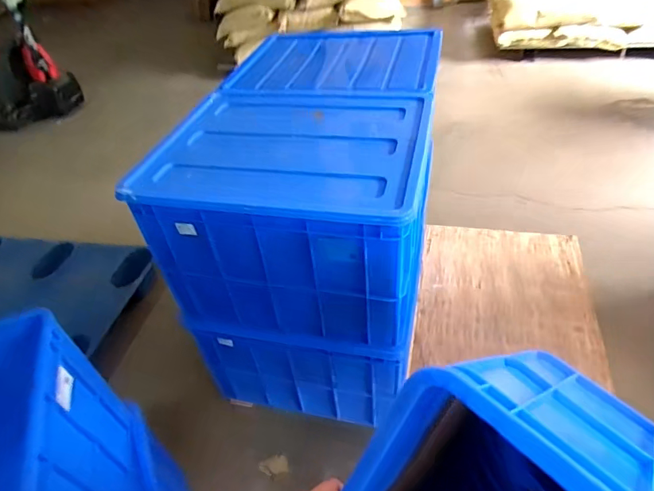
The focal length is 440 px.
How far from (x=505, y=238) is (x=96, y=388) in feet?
4.97

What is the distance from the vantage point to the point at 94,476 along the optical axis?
0.84m

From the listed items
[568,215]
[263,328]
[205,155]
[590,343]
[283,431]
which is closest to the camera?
[205,155]

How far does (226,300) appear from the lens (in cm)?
105.7

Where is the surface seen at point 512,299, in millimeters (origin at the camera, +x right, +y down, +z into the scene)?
(662, 194, 1579)

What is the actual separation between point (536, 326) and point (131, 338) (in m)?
1.49

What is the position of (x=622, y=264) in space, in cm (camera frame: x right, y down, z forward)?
(120.1, 7.6, 179.1)

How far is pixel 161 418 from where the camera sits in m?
1.42

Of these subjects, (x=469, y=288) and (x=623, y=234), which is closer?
(x=469, y=288)

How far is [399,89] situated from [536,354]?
75.5cm

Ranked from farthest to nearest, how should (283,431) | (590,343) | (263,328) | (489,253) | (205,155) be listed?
(489,253) → (283,431) → (590,343) → (263,328) → (205,155)

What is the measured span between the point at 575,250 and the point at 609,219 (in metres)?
0.33

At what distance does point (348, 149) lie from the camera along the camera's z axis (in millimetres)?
962

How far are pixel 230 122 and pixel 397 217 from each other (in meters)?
0.55

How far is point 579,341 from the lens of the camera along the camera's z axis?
141.8cm

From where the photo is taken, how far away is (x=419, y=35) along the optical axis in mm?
1381

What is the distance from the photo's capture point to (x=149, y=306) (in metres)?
1.82

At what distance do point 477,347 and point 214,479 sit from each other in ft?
3.17

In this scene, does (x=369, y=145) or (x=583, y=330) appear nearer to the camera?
(x=369, y=145)

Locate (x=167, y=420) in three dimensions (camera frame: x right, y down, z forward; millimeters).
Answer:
(-515, 565, 1426)

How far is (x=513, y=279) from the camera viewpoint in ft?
5.37

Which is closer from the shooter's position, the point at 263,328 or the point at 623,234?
the point at 263,328

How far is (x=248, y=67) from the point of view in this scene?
4.316 feet
